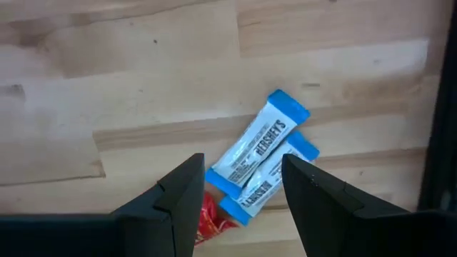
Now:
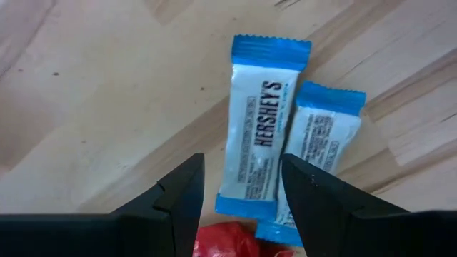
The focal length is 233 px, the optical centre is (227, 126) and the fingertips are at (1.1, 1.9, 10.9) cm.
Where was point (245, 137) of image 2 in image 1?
[251, 143]
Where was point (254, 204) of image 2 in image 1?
[230, 184]
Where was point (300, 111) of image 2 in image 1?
[286, 145]
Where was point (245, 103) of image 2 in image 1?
[262, 126]
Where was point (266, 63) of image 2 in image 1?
[284, 111]
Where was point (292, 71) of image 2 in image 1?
[294, 122]
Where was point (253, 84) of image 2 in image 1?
[271, 117]
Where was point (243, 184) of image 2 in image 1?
[232, 169]
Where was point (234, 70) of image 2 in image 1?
[266, 104]
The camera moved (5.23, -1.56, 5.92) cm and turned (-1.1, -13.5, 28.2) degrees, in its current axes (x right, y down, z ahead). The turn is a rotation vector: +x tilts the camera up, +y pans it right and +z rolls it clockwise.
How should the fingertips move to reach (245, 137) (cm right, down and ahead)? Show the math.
Same point in image 1: (251, 143)
Lens distortion: small
Without the rotation = (251, 143) rotated by (1.1, 13.5, -28.2) degrees = (311, 112)
Disparity in x = 311 - 245 = 66 px
Pixels from centre = 311 - 227 = 84 px
Depth = (focal length * move right - pixels from centre * move ahead) / disparity = (233 * 5.23 - 84 * 5.92) / 66 = (1218.59 - 497.28) / 66 = 721.31 / 66 = 10.9 cm
Right of the camera = (x - centre x) * depth / focal length = (245 - 227) * 10.9 / 233 = 0.8 cm
Down from the camera = (y - centre y) * depth / focal length = (137 - 126) * 10.9 / 233 = 0.5 cm
From the fingertips = (right, down, depth) - fingertips = (0.8, 0.5, 10.9) - (1.1, 1.9, 10.9) = (-0.3, -1.4, 0.0) cm
Between the fingers? maybe
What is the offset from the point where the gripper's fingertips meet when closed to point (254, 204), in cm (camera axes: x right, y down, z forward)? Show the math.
Same point in image 1: (230, 184)
Lens distortion: small
Without the rotation = (230, 184) rotated by (1.1, 13.5, -28.2) degrees = (311, 160)
Disparity in x = 311 - 254 = 57 px
Pixels from centre = 311 - 227 = 84 px
Depth = (focal length * move right - pixels from centre * move ahead) / disparity = (233 * 5.23 - 84 * 5.92) / 57 = (1218.59 - 497.28) / 57 = 721.31 / 57 = 12.7 cm
Right of the camera = (x - centre x) * depth / focal length = (254 - 227) * 12.7 / 233 = 1.5 cm
Down from the camera = (y - centre y) * depth / focal length = (204 - 126) * 12.7 / 233 = 4.3 cm
From the fingertips = (right, down, depth) - fingertips = (1.5, 4.3, 12.7) - (1.1, 1.9, 10.9) = (0.4, 2.4, 1.8) cm
Between the fingers? no
